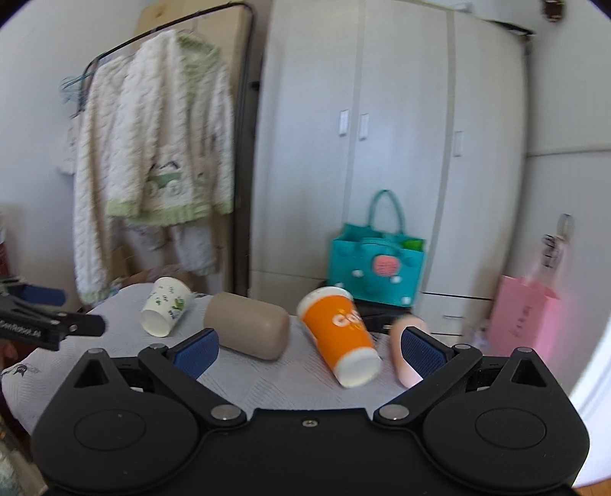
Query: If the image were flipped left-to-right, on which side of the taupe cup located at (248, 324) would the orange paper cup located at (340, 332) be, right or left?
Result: Left.
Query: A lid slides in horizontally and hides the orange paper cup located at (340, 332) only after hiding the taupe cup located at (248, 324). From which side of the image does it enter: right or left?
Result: Left.
